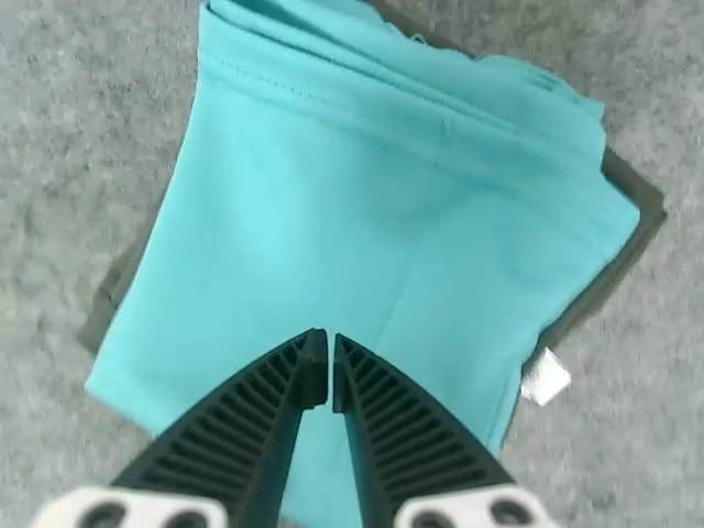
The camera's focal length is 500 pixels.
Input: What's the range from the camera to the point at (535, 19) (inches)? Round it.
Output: 9 inches, roughly.
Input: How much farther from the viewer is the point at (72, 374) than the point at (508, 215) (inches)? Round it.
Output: About 3 inches further away.
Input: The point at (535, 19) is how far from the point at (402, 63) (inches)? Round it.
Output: Roughly 4 inches in a straight line.
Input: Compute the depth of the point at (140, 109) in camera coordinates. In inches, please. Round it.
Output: It's 9 inches away.
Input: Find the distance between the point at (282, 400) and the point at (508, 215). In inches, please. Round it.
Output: Best guess: 4 inches.
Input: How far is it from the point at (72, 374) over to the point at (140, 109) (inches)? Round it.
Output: My estimate is 5 inches.
